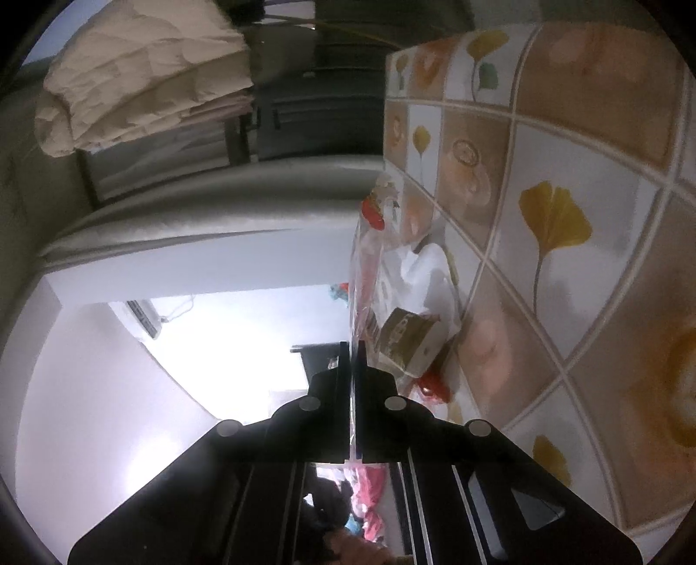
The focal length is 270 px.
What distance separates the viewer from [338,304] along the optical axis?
206.3 centimetres

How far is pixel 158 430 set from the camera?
2077 mm

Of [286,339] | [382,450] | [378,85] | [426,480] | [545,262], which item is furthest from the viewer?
[286,339]

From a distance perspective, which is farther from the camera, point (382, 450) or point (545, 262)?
point (545, 262)

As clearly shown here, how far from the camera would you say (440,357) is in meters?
0.255

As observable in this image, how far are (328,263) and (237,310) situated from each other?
124.0 cm

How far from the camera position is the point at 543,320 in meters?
0.110

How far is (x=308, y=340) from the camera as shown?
2396 millimetres

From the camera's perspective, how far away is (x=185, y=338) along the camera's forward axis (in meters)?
2.157

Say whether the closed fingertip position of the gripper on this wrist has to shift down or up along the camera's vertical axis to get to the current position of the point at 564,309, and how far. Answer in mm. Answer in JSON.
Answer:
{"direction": "up", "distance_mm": 26}

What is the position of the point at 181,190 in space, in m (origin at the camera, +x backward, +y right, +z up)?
(-0.844, -0.688, 0.379)

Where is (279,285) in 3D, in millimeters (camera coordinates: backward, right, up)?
(-1142, -331, 4)

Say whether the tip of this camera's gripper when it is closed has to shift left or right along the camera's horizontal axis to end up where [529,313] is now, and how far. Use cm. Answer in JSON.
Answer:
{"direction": "right", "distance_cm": 9.3}

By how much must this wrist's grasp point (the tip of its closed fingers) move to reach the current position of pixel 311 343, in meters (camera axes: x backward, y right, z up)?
(-2.332, -0.417, -0.511)

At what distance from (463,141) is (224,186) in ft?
3.040

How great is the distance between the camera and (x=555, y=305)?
0.329 feet

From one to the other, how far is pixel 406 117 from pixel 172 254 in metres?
1.073

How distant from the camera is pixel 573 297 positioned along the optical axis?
88mm

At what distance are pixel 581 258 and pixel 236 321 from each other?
228.6 centimetres

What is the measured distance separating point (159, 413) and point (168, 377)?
481 mm

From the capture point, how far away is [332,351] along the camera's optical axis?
256.0 cm

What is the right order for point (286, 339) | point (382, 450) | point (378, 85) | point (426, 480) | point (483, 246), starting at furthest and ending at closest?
point (286, 339) > point (378, 85) > point (483, 246) > point (382, 450) > point (426, 480)

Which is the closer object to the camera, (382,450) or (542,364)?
(382,450)

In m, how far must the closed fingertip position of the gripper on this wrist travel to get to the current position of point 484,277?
0.104

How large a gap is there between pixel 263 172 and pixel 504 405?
3.065 feet

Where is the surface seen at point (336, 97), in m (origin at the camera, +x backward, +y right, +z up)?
(-0.720, -0.062, 0.626)

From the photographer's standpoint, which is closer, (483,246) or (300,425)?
(300,425)
